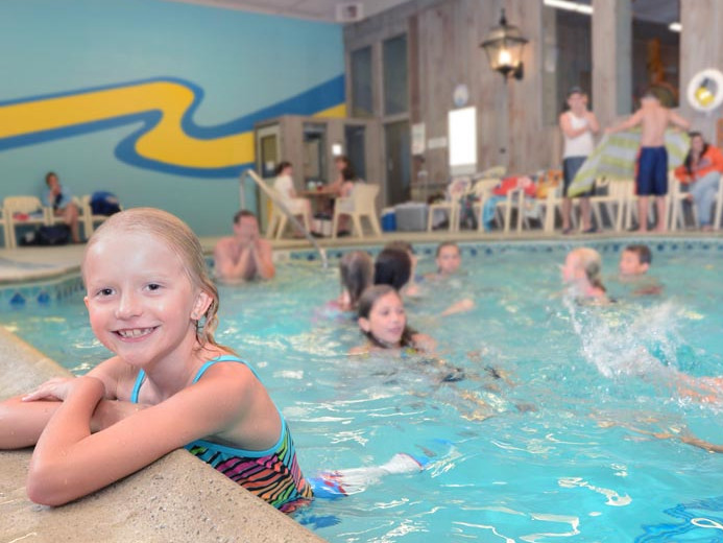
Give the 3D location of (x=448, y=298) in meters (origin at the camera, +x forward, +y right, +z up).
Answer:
(5.35, 0.69, -0.21)

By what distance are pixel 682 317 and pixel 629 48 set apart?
7431 millimetres

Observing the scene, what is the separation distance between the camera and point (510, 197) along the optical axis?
10516 mm

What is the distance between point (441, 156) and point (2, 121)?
7713 millimetres

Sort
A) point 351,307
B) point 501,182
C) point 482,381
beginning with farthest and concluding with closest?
1. point 501,182
2. point 351,307
3. point 482,381

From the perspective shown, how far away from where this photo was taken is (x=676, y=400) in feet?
8.17

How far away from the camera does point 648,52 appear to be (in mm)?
15799

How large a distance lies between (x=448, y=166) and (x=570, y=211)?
3.91 metres

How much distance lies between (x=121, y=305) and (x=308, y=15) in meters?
13.9

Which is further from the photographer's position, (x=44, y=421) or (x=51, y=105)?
(x=51, y=105)

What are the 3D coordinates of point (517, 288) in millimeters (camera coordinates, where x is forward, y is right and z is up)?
(5773, 1339, -147)

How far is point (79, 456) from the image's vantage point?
106 centimetres

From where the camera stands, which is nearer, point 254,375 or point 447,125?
point 254,375

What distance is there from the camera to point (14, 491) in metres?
1.16

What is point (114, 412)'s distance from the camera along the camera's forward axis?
4.16ft

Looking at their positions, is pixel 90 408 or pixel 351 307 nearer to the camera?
pixel 90 408

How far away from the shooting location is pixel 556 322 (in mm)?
4169

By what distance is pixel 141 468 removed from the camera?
1.13 m

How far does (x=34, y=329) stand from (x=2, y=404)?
129 inches

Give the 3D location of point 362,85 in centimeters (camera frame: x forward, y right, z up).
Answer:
(1467, 2, 407)

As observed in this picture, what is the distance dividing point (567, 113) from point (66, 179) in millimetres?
8379

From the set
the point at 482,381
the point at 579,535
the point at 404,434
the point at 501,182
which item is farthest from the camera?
the point at 501,182

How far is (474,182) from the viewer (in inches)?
473
